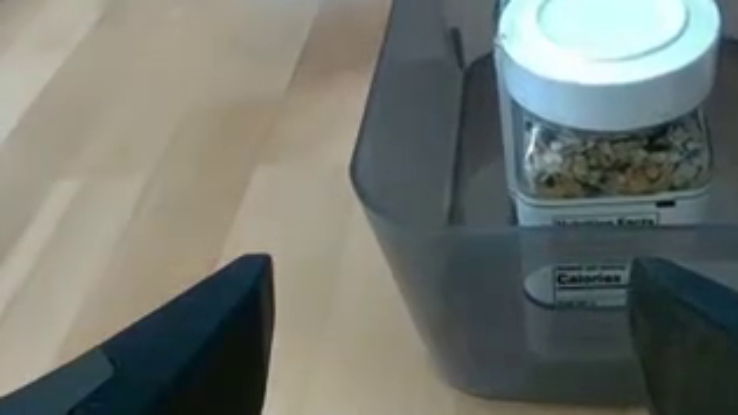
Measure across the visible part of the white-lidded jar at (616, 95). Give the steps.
Real size ≈ 4.0 cm
Endpoints: (503, 95), (706, 95)
Size in the image = 706 - 503 = 203 px
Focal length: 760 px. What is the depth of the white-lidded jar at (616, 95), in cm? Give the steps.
Distance from the camera = focal length · real size / size in the image = 760 · 4.0 / 203 = 15.0 cm
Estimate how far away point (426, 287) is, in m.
0.184
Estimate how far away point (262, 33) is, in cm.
40.1
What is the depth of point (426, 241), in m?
0.167
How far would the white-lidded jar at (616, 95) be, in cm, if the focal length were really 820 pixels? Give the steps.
Distance from the camera = focal length · real size / size in the image = 820 · 4.0 / 203 = 16.2 cm
